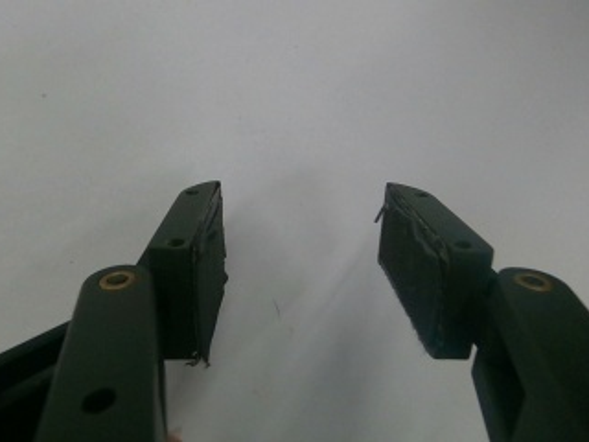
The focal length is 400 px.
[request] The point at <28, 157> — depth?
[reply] 11.4 cm
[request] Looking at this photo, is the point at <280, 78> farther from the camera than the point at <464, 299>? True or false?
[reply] True
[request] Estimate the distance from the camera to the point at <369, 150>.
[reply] 14.8 cm
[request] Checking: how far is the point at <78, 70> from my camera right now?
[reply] 12.6 cm
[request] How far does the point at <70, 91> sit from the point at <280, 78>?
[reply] 7.0 cm
